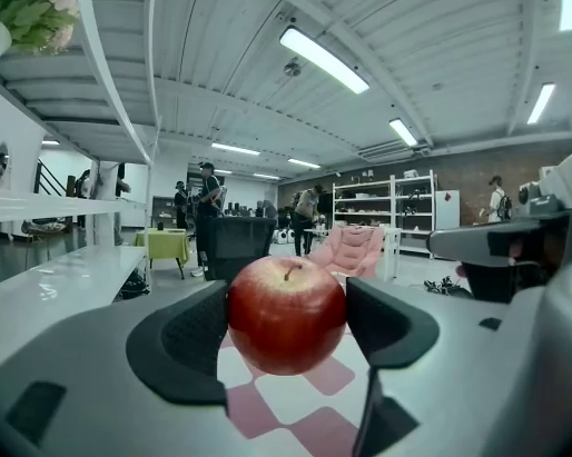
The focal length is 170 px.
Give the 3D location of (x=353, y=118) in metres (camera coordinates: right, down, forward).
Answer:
(1.307, -2.090, 2.658)

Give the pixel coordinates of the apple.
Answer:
(285, 315)

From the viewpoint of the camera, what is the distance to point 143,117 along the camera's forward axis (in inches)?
41.30

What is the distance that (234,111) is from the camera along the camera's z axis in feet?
8.325

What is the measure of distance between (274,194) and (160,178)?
355.8cm

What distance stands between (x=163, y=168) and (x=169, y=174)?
0.225 metres

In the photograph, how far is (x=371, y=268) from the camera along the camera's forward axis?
1385 millimetres

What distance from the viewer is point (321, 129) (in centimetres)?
323.0

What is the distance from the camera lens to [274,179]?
5507 millimetres

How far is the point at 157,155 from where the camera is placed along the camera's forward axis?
3.399 meters

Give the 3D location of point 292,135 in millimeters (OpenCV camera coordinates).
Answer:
(136, -2151, 3491)

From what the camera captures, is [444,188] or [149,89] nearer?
[149,89]

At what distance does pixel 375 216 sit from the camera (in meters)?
4.309

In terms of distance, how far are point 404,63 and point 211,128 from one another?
368.8cm

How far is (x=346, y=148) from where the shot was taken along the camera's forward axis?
384.4cm

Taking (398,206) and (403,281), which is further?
(398,206)

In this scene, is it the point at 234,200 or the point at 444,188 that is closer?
the point at 444,188

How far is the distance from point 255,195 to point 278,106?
3.238 meters
